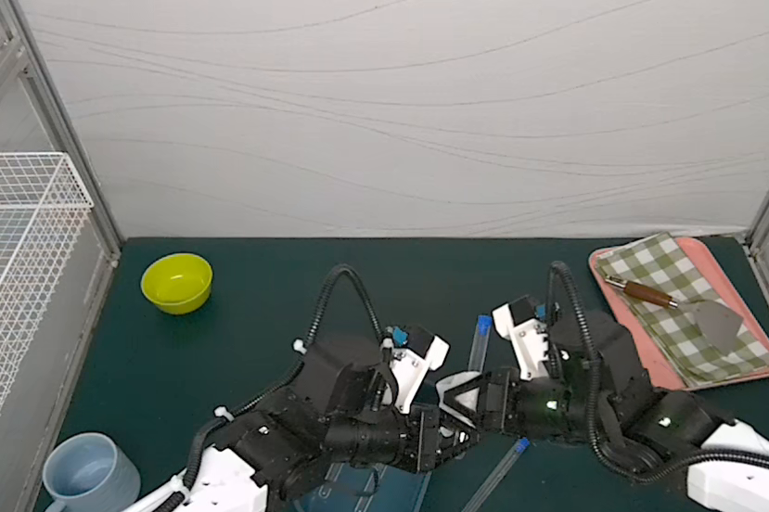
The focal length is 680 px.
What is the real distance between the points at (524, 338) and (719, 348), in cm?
51.4
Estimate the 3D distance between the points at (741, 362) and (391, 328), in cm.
64.3
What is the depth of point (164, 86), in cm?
103.3
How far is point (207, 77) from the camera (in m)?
1.024
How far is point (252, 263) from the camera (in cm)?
114.0
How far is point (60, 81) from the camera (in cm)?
101.9
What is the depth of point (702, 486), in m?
0.544
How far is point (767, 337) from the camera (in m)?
1.084
